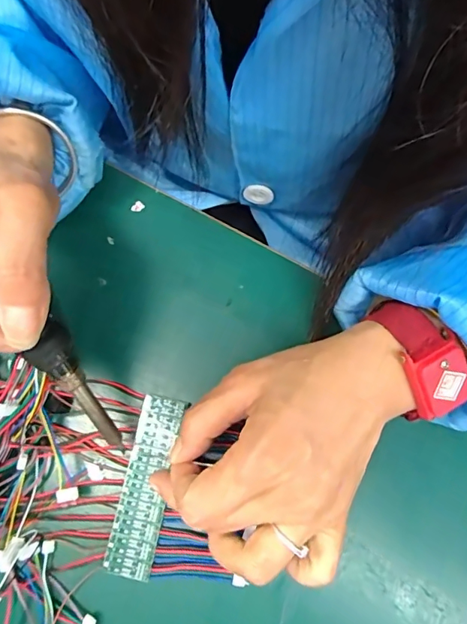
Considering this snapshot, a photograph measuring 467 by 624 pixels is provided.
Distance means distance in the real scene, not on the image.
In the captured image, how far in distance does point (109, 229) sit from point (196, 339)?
0.093 meters

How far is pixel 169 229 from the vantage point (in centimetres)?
31.6

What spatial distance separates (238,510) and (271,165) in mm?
180

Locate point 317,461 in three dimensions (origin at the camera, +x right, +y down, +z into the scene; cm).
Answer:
(3.8, 6.7, 21.2)

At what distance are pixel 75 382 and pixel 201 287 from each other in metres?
0.106

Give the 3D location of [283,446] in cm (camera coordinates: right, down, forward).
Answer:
(2.2, 5.9, 20.6)

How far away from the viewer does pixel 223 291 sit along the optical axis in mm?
302

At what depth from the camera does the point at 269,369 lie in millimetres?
235

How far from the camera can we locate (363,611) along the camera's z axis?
253mm

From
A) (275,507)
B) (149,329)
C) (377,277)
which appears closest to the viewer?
(275,507)

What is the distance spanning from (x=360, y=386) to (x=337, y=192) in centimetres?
11.7

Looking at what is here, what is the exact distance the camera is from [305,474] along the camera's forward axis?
209mm

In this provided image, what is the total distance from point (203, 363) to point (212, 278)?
2.21 inches

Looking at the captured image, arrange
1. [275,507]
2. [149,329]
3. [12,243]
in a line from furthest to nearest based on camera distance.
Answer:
1. [149,329]
2. [275,507]
3. [12,243]

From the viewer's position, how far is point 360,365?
0.230m

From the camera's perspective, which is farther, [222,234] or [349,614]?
[222,234]

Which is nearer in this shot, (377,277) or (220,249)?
(377,277)

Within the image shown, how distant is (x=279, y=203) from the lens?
0.321 metres

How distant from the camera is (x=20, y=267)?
0.190 metres

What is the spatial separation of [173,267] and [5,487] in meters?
0.160

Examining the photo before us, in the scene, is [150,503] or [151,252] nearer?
[150,503]

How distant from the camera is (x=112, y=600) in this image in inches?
10.11

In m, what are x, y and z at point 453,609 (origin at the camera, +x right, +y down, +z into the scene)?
(0.118, 0.159, 0.254)
